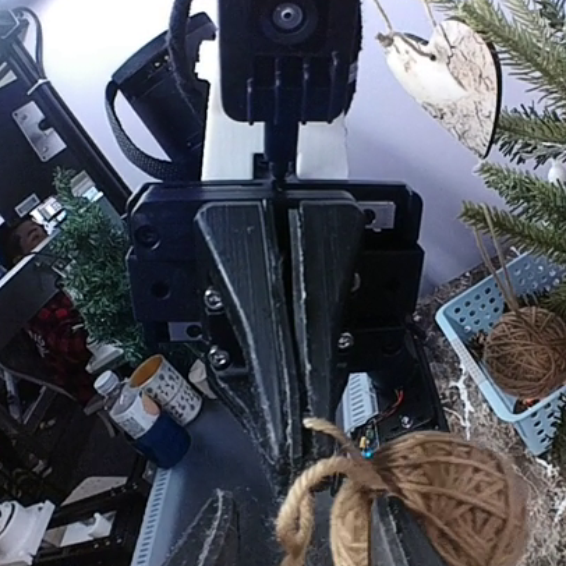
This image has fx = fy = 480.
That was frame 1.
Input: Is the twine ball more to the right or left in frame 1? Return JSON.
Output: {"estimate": "right"}
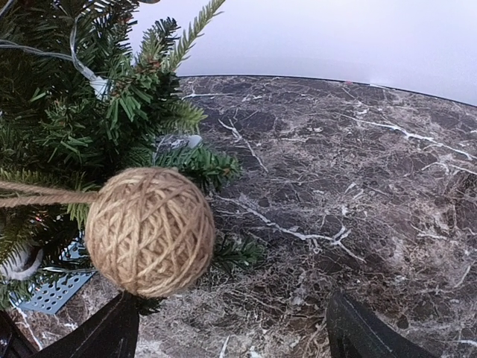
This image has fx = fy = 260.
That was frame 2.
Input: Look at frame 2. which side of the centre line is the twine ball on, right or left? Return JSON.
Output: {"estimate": "left"}
